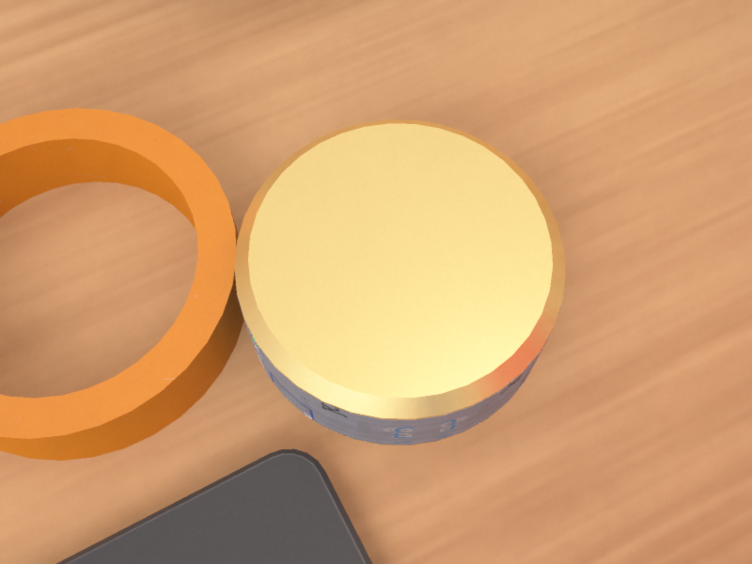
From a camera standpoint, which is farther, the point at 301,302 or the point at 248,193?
the point at 248,193

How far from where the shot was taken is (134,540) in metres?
0.220

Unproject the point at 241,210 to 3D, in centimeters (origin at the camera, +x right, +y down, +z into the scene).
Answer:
(-4.1, -2.2, 26.8)

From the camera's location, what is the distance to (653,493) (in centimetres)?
23.4

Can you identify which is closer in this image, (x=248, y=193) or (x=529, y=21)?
(x=248, y=193)

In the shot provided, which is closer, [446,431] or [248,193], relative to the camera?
[446,431]

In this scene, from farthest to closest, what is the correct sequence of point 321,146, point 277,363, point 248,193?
point 248,193 > point 321,146 > point 277,363

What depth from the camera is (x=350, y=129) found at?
0.240 meters

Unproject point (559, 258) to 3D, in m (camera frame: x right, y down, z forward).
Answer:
(0.047, -0.006, 0.225)

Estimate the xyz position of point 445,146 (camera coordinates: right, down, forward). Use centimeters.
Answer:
(1.8, -3.6, 23.6)

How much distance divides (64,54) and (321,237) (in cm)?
12.8

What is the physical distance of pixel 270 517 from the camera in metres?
0.223

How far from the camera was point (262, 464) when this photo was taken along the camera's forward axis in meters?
0.228

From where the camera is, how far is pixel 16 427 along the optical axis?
0.216 meters

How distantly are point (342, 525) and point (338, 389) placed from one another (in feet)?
0.125

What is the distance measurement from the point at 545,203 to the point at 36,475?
0.153m

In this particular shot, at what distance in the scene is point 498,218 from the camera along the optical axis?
22.7cm

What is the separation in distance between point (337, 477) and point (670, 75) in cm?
16.9

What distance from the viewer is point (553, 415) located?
0.242 m

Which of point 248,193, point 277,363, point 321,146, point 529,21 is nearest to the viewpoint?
point 277,363

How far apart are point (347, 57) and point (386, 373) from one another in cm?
12.6

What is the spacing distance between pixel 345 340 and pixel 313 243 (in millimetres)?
27

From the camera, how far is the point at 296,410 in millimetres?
242
